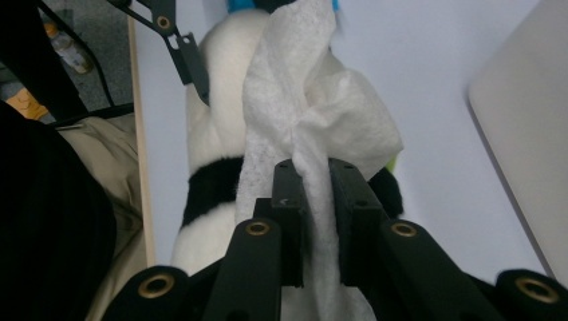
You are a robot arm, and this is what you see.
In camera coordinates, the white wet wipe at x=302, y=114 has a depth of 11.1cm.
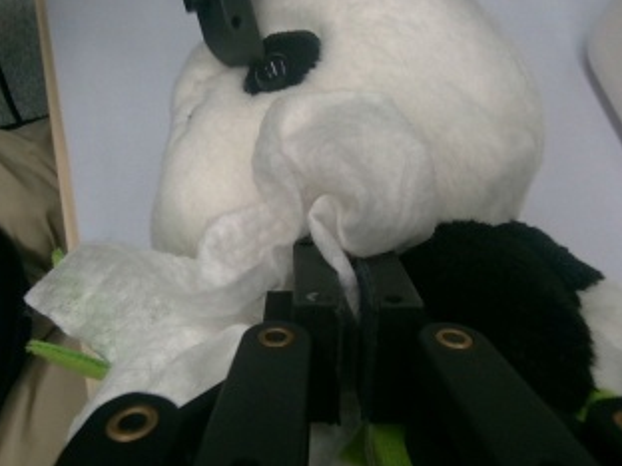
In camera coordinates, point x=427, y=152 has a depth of 9.8cm.
